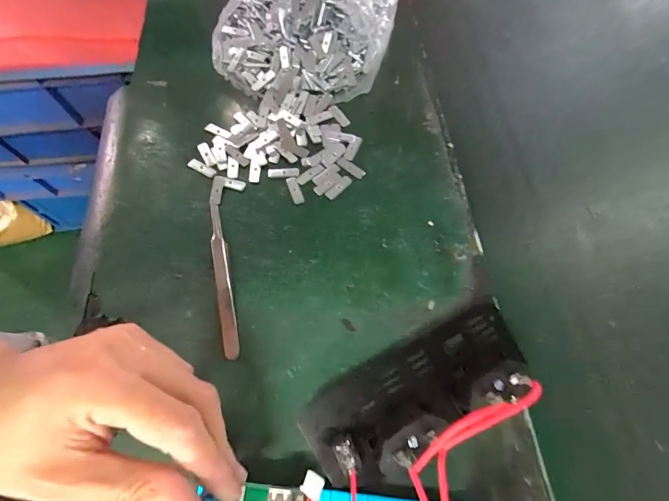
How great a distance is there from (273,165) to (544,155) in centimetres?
63.8

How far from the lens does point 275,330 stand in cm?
24.0

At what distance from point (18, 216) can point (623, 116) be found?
1430 millimetres

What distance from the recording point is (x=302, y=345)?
235 mm

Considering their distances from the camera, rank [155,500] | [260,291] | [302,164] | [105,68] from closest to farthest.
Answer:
[155,500] → [260,291] → [302,164] → [105,68]

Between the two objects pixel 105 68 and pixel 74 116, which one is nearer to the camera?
pixel 105 68

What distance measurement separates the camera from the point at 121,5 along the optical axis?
26.06 inches

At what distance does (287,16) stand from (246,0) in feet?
0.164

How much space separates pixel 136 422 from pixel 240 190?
18.1cm

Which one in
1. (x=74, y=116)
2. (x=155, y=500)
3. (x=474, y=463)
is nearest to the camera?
(x=155, y=500)

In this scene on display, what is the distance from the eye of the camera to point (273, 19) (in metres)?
0.322

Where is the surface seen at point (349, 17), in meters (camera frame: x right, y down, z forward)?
(0.013, -0.211, 0.316)

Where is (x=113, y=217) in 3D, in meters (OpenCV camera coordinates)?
(-0.178, -0.027, 0.282)

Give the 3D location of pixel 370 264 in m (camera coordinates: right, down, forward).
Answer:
(0.026, 0.011, 0.258)

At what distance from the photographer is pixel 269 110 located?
309 millimetres

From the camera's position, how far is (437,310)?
24.0cm

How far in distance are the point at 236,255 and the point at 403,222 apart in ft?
0.424

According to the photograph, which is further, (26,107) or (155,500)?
(26,107)

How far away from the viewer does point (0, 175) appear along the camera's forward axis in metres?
0.739

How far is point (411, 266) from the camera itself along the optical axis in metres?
0.257

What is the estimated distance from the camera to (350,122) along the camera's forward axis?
0.306 m

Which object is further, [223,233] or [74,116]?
[74,116]

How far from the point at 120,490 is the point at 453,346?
18.6 centimetres
